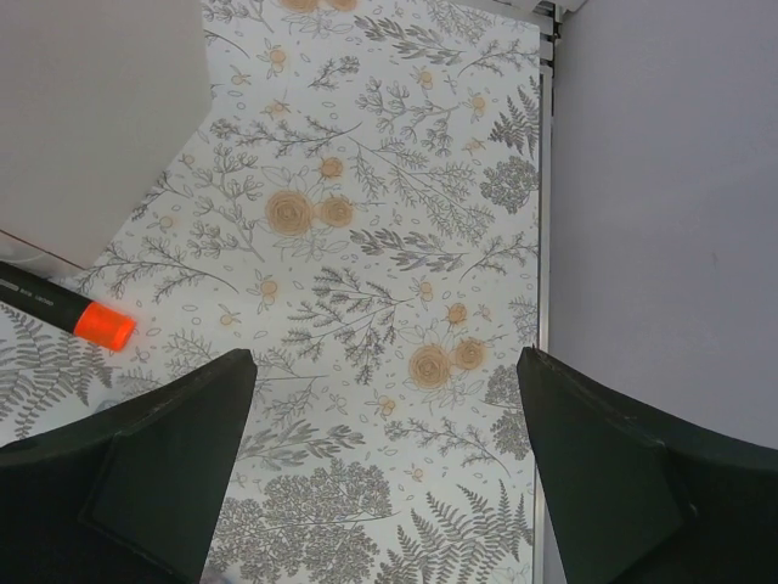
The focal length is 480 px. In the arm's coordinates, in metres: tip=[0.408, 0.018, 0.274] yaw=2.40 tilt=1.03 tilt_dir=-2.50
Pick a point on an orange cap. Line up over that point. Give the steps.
Orange cap: at (103, 327)
Where the gripper would land: (296, 357)
Error right in the image ~ -0.141 m
Error up in the image ~ 0.020 m
Image right, in the arm's axes = (cos(yaw), sin(yaw)) = (cos(2.40), sin(2.40)) = (-0.737, 0.675)
Image up, in the arm's axes = (-sin(yaw), cos(yaw)) = (-0.675, -0.737)
Move = error right * image right + error up * image up = -0.141 * (-0.737, 0.675) + 0.020 * (-0.675, -0.737) = (0.090, -0.110) m
Goal = tip + move = (0.408, 0.018) + (0.090, -0.110) = (0.498, -0.092) m
Distance to move = sqrt(0.090**2 + (-0.110)**2) = 0.142 m
Lined up already (within 0.02 m)? 0.142 >= 0.02, so no
